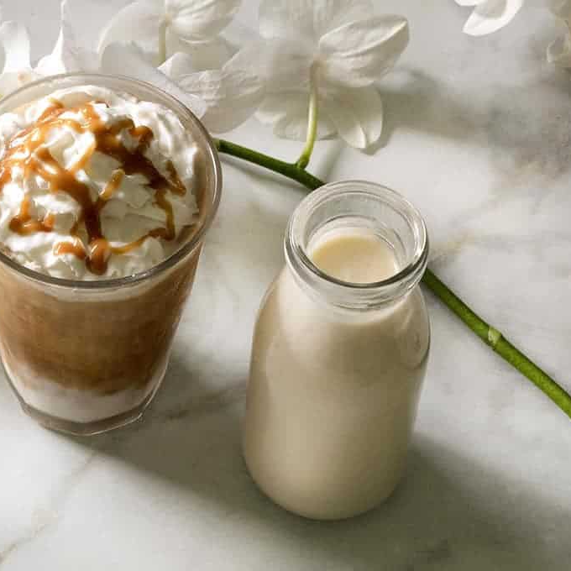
Comparing the glass milk bottle @ [340, 354] with point [526, 392], the nearer to the camera is the glass milk bottle @ [340, 354].
The depth of the glass rim @ [108, 281] is 53.8 centimeters.
Looking through the camera, the clear glass tumbler @ [86, 318] is about 56.2 centimeters away.
The z-distance from the camera to point [530, 88] is 73.9 centimeters.
A string stretched from the glass milk bottle @ [340, 354] to the caramel sauce swirl @ [70, 184] would measure 10.3 centimeters.
The caramel sauce swirl @ [70, 184] appears at a camera distance of 54.5 centimeters.
The estimated depth of the whipped cream topping @ [86, 183] from the camera is 54.7 centimeters.
Of point [473, 143] and the iced coffee drink @ [86, 239], the one farther from the camera is point [473, 143].
